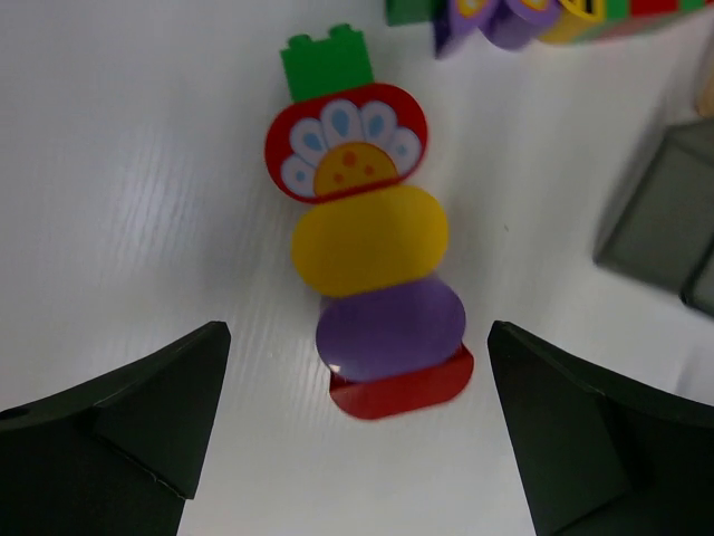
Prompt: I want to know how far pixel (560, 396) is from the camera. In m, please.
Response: 0.099 m.

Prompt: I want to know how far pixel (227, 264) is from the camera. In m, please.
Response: 0.203 m.

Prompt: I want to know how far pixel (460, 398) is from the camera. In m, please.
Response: 0.221 m.

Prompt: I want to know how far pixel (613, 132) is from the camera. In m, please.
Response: 0.199 m.

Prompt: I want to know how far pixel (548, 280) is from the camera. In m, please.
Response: 0.212 m.

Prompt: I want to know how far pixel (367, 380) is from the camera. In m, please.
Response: 0.183 m.

